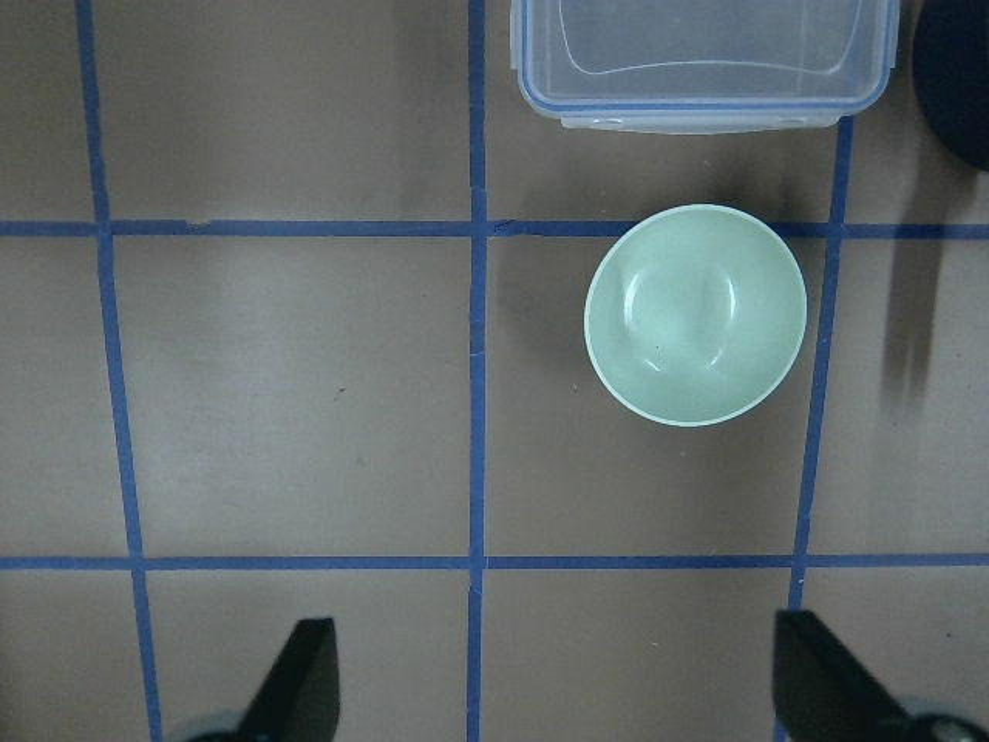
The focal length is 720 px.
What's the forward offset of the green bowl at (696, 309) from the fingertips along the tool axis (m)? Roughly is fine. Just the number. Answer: 0.33
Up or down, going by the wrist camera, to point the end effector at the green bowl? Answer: up
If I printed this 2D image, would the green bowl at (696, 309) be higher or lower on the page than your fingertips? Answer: higher
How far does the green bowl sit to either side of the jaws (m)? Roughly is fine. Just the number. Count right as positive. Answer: 0.12
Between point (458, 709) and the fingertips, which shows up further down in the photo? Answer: point (458, 709)
